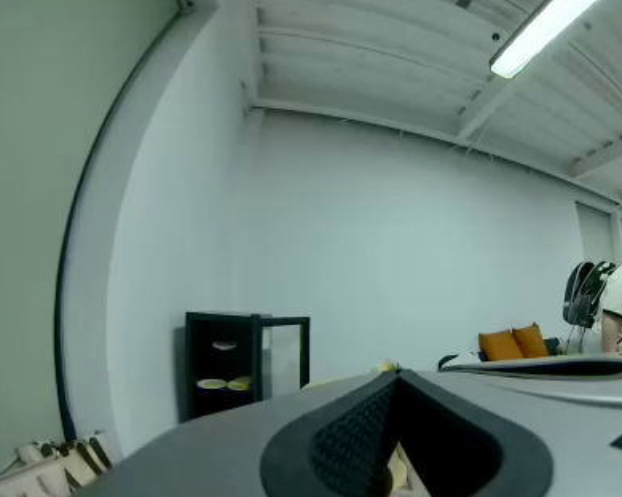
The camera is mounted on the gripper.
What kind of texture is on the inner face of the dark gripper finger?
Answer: It has a fine, grid-like raised texture.
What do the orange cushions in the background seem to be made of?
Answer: They seem to be made of soft fabric.
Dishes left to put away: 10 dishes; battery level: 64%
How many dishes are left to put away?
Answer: There are 10 dishes left to put away.
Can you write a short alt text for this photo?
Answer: A wide-angle wrist-camera view over a grey surface shows a dark gripper, an open black cabinet holding dishes, and orange cushions against a white wall.
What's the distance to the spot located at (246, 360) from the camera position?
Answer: 1.24 meters
